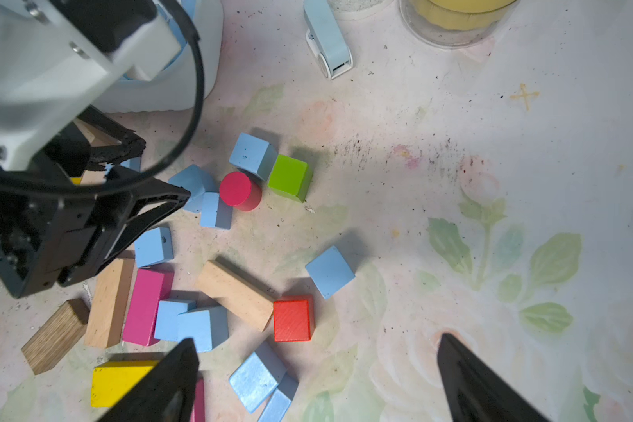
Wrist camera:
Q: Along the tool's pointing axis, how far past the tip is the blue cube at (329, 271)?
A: 10.4 cm
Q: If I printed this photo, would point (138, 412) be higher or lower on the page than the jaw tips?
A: Lower
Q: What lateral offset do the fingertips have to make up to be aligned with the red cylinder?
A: Left: 6.7 cm
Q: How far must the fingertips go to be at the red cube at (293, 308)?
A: 12.3 cm
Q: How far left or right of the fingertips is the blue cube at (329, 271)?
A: Right: 1.3 cm
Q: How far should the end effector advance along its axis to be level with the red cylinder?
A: 15.1 cm
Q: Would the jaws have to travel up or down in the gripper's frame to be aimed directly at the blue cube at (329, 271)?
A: Down
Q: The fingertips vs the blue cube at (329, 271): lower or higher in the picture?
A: Lower
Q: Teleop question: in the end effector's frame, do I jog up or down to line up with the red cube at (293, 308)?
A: Down
